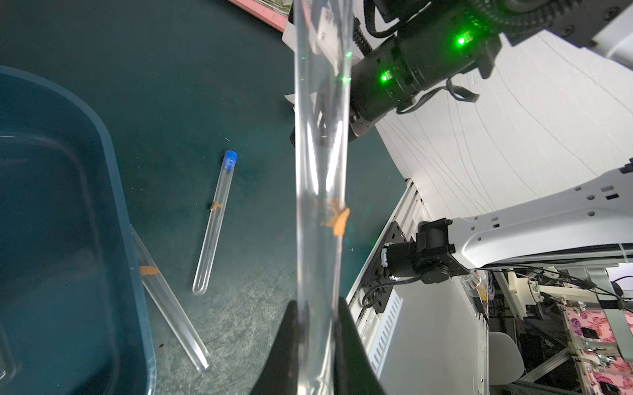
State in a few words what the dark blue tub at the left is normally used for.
holding or storing items
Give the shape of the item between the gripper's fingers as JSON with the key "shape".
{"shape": "long cylinder"}
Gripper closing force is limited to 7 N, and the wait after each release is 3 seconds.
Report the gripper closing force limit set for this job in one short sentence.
The gripper closing force is limited to 7 N.
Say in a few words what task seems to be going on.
robot picking up clear tubes
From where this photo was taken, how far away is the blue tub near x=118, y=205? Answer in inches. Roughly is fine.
Approximately 6 in.
